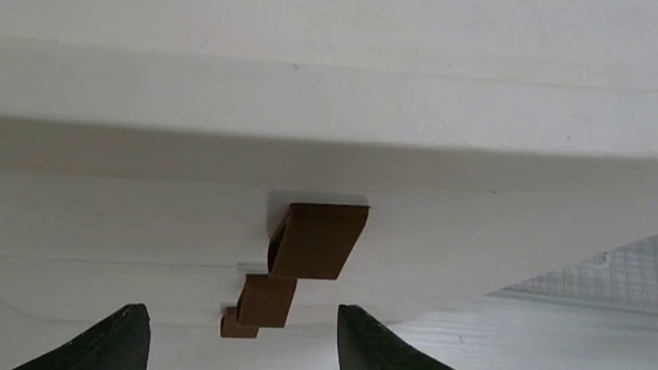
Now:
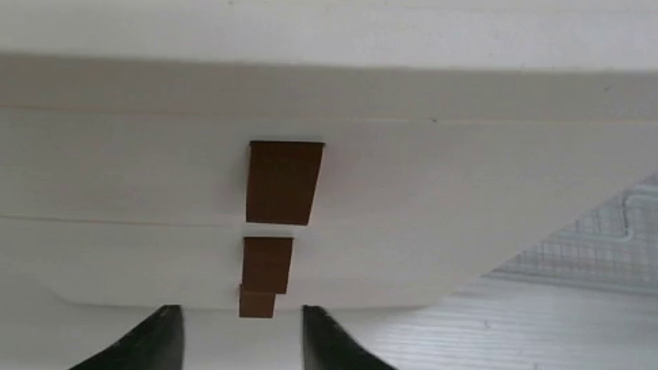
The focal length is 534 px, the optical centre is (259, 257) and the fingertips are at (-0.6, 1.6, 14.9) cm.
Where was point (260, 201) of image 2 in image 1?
[290, 257]
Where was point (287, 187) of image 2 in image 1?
[323, 246]
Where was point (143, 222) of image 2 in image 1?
[142, 261]
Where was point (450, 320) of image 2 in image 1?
[426, 334]
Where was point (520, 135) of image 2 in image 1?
[569, 205]
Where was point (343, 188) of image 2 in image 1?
[376, 242]
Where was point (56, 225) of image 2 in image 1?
[42, 261]
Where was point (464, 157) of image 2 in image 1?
[505, 219]
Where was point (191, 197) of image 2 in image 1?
[204, 243]
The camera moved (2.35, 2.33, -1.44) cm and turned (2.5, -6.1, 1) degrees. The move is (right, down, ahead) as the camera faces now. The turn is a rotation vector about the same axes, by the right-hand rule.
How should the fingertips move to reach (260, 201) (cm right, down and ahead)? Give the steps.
Same point in image 1: (290, 257)
Lens distortion: small
Corrected for the turn = (290, 257) rotated by (-2.5, 6.1, -1) degrees = (348, 279)
Disparity in x = 348 - 260 = 88 px
Pixels from centre = 348 - 259 = 89 px
Depth = (focal length · move right - pixels from centre · move ahead) / disparity = (534 · 2.35 - 89 · (-1.44)) / 88 = (1254.9 - (-128.16)) / 88 = 1383.06 / 88 = 15.7 cm
Right of the camera = (x - centre x) · depth / focal length = (260 - 259) · 15.7 / 534 = 0.0 cm
Down from the camera = (y - centre y) · depth / focal length = (201 - 257) · 15.7 / 534 = -1.6 cm
Offset = (right, down, depth) - fingertips = (0.0, -1.6, 15.7) - (-0.6, 1.6, 14.9) = (0.6, -3.2, 0.8) cm
Is that point where the fingertips would close? no
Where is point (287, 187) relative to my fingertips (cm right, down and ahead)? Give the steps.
Same point in image 1: (323, 246)
Lens distortion: small
Corrected for the turn = (323, 246) rotated by (-2.5, 6.1, -1) degrees = (382, 268)
Disparity in x = 382 - 287 = 95 px
Pixels from centre = 382 - 259 = 123 px
Depth = (focal length · move right - pixels from centre · move ahead) / disparity = (534 · 2.35 - 123 · (-1.44)) / 95 = (1254.9 - (-177.12)) / 95 = 1432.02 / 95 = 15.1 cm
Right of the camera = (x - centre x) · depth / focal length = (287 - 259) · 15.1 / 534 = 0.8 cm
Down from the camera = (y - centre y) · depth / focal length = (187 - 257) · 15.1 / 534 = -2.0 cm
Offset = (right, down, depth) - fingertips = (0.8, -2.0, 15.1) - (-0.6, 1.6, 14.9) = (1.4, -3.6, 0.2) cm
Is that point where the fingertips would close? no
